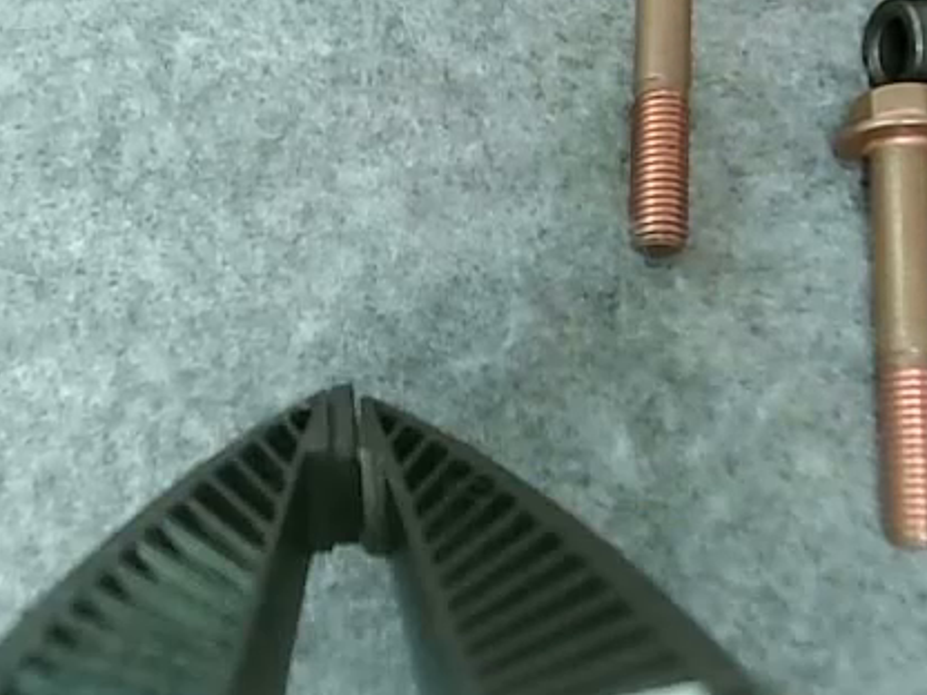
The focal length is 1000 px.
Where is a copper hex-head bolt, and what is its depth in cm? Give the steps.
Position in the image: (903, 130)
Opposite edges: (901, 85), (901, 544)
Apparent span = 544 - 85 = 459 px
Real span ≈ 7.4 cm
Depth = focal length · real span / apparent span = 1000 · 7.4 / 459 = 16.1 cm
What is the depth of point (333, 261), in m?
0.170
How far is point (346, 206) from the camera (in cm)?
17.3
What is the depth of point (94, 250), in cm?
16.8
